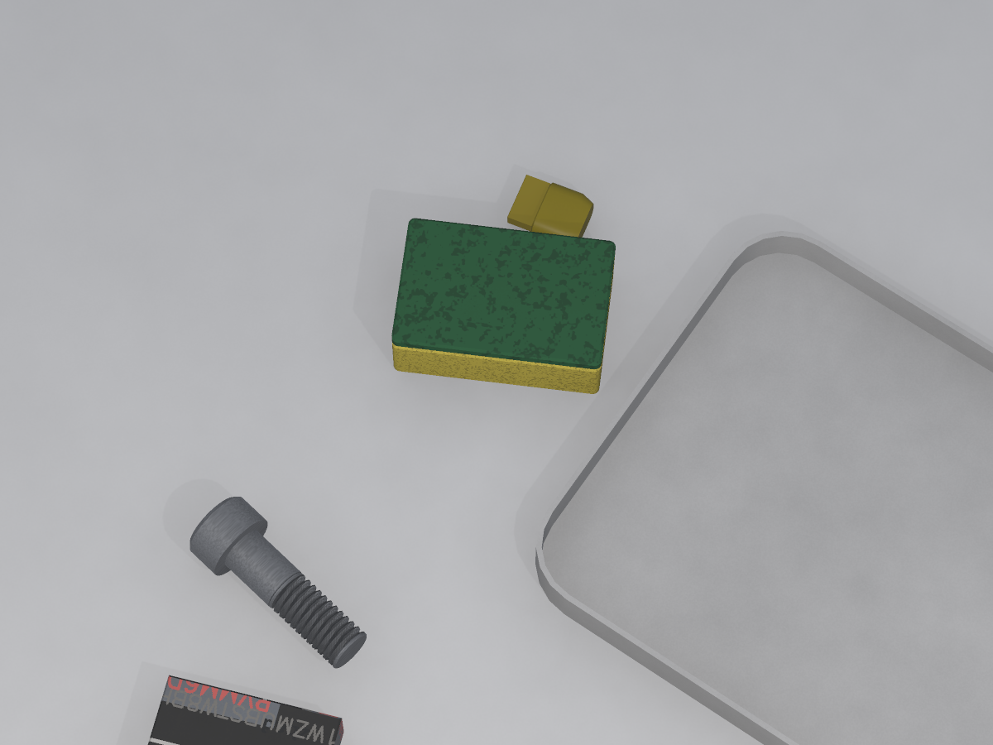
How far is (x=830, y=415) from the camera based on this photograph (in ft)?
4.737

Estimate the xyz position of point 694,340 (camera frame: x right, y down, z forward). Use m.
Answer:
(0.085, -0.014, 1.456)

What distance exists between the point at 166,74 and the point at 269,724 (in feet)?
1.021

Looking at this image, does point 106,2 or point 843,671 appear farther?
point 106,2

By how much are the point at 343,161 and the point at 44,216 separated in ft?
0.438

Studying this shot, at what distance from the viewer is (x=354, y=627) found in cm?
139.0

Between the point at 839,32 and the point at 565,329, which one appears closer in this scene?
the point at 565,329

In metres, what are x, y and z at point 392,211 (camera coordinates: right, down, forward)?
(-0.046, -0.071, 1.482)

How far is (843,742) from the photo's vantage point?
139.0cm

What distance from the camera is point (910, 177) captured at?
148.9 centimetres

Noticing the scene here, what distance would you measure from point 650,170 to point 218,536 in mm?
259

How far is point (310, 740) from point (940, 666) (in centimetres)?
26.3

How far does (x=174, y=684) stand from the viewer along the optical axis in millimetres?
1379

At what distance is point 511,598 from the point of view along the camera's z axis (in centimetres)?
141.6

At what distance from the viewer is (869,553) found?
1.421 metres

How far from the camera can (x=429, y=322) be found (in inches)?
56.07
